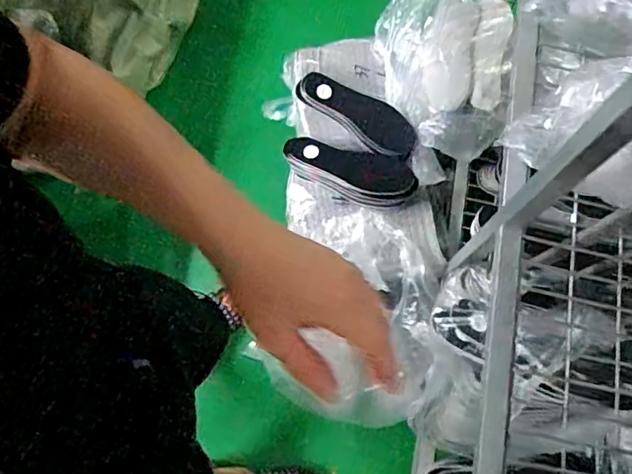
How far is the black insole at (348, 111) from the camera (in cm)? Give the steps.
Edge pixels: (305, 75), (413, 152)
Real size ≈ 25.6 cm
Apparent size = √((413 - 305)² + (152 - 75)²) = 133 px
Focal length ≈ 550 px
Distance from the camera = focal length · real size / apparent size = 550 · 25.6 / 133 = 105.9 cm
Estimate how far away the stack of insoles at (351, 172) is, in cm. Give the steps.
Edge pixels: (284, 158), (418, 185)
Real size ≈ 25.8 cm
Apparent size = √((418 - 284)² + (185 - 158)²) = 137 px
Distance from the camera = focal length · real size / apparent size = 550 · 25.8 / 137 = 103.6 cm
